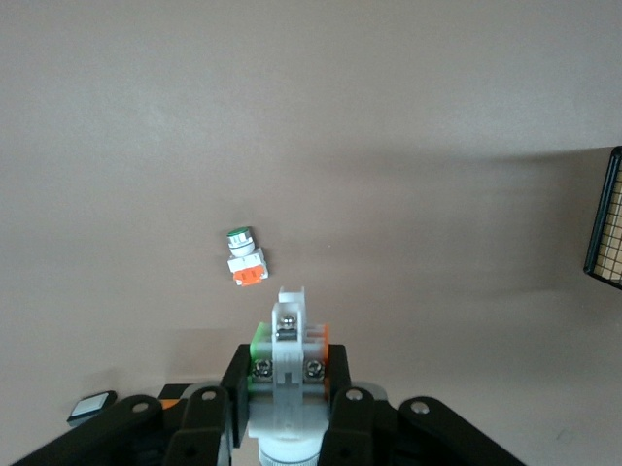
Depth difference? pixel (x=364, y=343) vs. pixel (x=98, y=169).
~68 millimetres.

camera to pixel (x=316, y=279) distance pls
~464 millimetres.

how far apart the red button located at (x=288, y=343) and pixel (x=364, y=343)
~373 millimetres.

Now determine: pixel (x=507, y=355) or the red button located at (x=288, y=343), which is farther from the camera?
Pixel (x=507, y=355).

